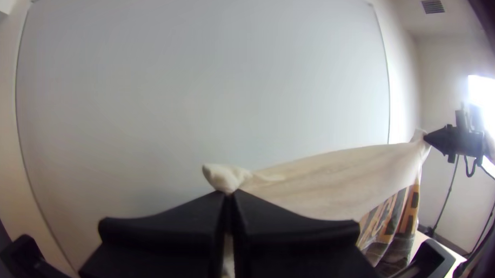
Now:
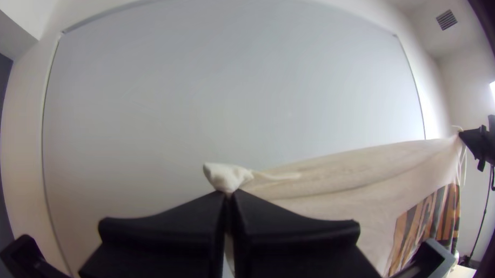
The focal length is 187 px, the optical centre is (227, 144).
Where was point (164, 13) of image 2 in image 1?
out of view
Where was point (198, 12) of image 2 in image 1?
out of view
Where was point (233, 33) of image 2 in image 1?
out of view
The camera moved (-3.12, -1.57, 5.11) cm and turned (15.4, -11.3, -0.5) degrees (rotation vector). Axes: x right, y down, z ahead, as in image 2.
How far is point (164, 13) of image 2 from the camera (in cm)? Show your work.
Same point in image 1: out of view, so can't triangulate
Depth by eye ~ 51.8 cm
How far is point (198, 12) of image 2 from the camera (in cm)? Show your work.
Same point in image 1: out of view, so can't triangulate
Depth by eye ~ 52.2 cm
